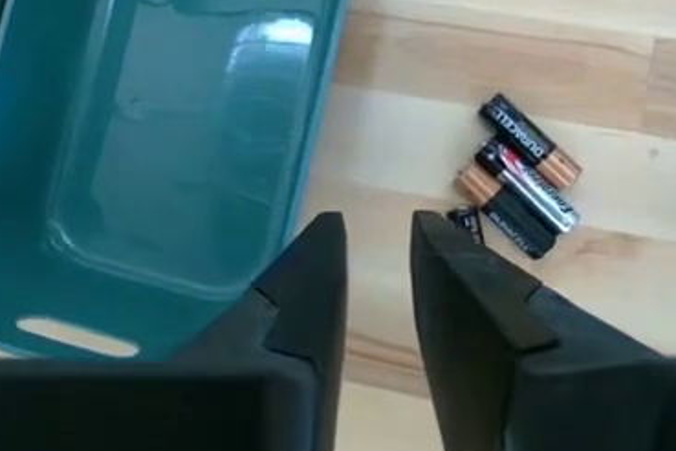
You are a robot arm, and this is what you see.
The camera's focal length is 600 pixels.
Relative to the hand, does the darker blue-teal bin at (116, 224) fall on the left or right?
Left
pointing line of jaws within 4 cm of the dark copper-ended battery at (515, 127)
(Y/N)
N
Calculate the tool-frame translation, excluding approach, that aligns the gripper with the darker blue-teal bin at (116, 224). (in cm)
10.3 cm left, 7.9 cm down
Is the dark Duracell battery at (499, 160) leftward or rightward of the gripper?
Right
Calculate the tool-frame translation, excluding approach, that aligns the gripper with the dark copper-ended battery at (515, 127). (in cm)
7.4 cm right, 2.8 cm down
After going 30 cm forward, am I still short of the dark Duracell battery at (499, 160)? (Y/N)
N
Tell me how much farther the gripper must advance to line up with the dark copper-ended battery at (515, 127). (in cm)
14.1 cm
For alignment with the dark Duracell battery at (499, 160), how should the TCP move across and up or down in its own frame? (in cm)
6.8 cm right, 4.1 cm down
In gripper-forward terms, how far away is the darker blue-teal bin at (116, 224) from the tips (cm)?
14.9 cm
